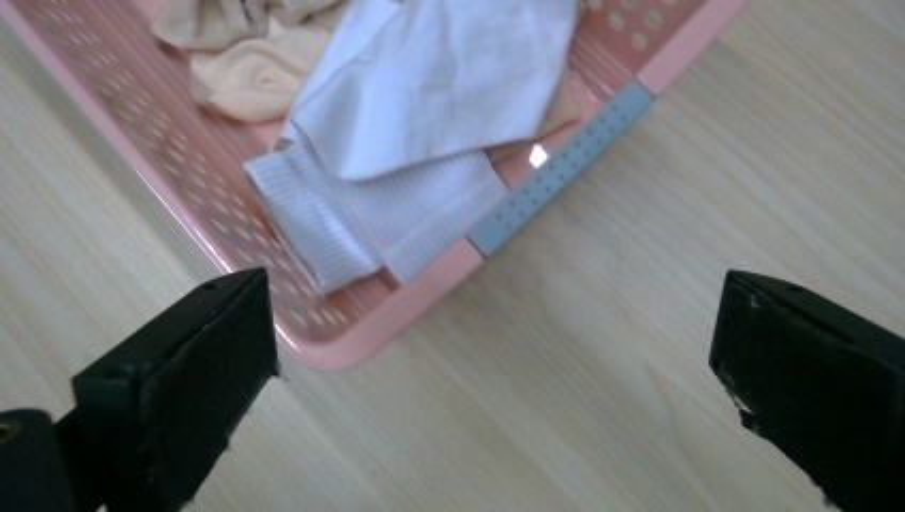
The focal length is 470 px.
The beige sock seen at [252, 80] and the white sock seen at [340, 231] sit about 0.101 metres from each other.
